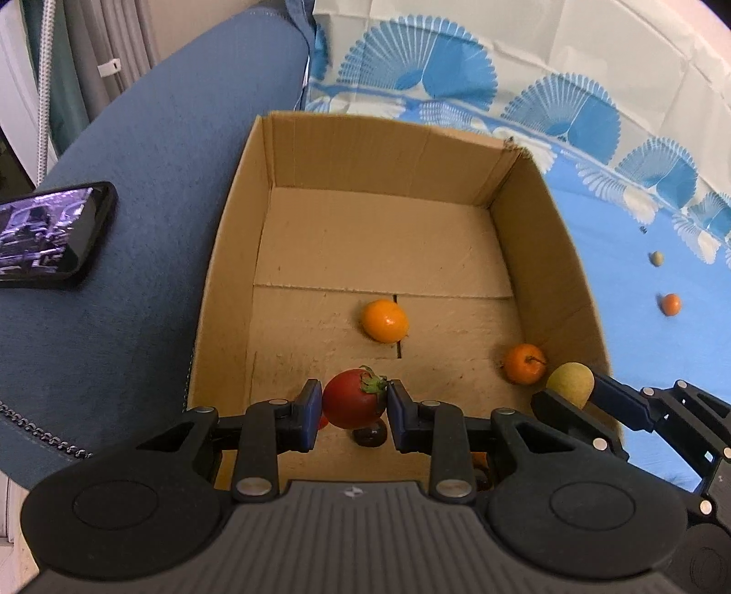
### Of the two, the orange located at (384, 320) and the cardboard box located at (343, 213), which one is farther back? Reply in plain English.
Of the two, the orange located at (384, 320) and the cardboard box located at (343, 213), the farther is the cardboard box.

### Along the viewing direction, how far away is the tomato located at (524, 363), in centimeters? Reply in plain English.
In this image, the depth of the tomato located at (524, 363) is roughly 27.1 centimeters.

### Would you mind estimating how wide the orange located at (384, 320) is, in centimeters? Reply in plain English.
The breadth of the orange located at (384, 320) is about 4.2 centimeters.

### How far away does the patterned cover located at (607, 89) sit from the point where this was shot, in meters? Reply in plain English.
From the lens, the patterned cover located at (607, 89) is about 0.403 meters away.

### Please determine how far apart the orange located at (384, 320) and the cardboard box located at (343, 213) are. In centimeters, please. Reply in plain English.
The 3D distance between the orange located at (384, 320) and the cardboard box located at (343, 213) comes to 14.2 centimeters.

